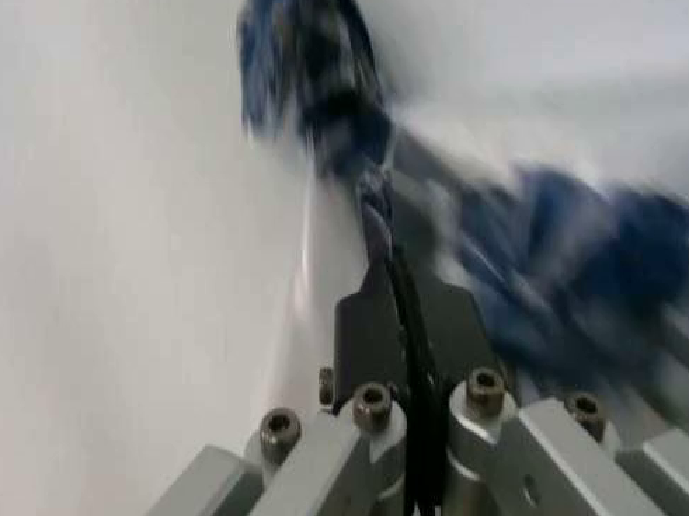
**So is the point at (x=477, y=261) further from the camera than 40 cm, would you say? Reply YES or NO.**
NO

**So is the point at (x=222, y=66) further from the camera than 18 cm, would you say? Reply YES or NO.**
YES

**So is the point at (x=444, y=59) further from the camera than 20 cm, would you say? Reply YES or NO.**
NO

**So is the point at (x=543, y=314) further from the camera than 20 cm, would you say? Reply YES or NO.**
NO

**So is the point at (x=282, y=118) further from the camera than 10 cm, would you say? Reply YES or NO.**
YES

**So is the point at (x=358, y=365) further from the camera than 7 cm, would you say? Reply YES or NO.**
YES

